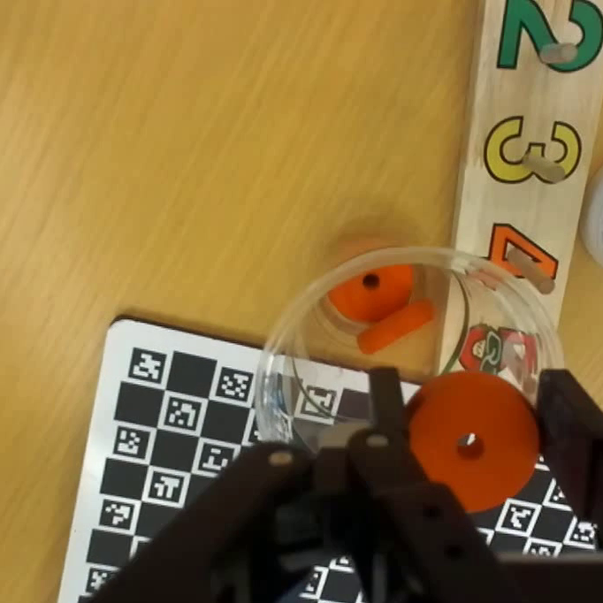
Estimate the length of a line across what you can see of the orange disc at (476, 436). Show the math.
Real size: about 3.7 cm
Edges: (421, 388), (527, 481)
Size in pixels = sqrt((527 - 421)^2 + (481 - 388)^2) = 141 px
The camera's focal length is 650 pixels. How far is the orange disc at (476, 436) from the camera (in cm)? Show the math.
Distance from the camera = focal length * real size / size in pixels = 650 * 3.7 / 141 = 17.1 cm
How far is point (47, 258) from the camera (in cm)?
27.9
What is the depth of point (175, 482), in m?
0.312
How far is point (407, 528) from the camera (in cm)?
9.3
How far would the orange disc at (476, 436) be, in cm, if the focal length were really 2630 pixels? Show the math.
Distance from the camera = focal length * real size / size in pixels = 2630 * 3.7 / 141 = 69.0 cm
